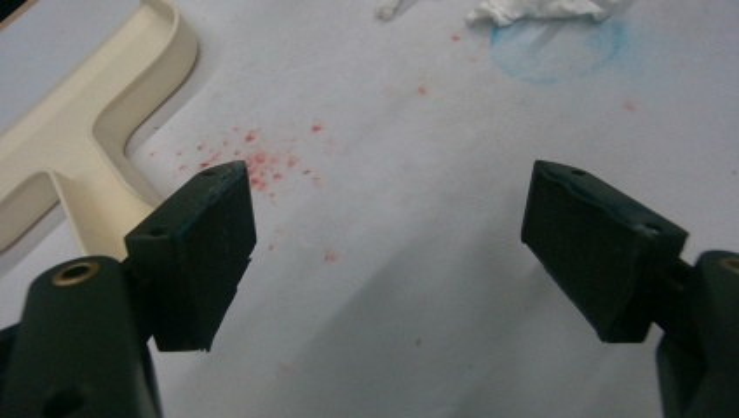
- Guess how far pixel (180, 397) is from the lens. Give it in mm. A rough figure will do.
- Pixel (180, 397) sits about 125 millimetres away.
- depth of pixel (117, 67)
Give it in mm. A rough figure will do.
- It's about 227 millimetres away.
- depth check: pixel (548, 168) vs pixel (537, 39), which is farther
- The farther one is pixel (537, 39).
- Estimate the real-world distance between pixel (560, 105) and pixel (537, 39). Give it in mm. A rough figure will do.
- 33 millimetres or so.
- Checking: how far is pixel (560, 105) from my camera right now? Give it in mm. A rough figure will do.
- 130 millimetres from the camera.
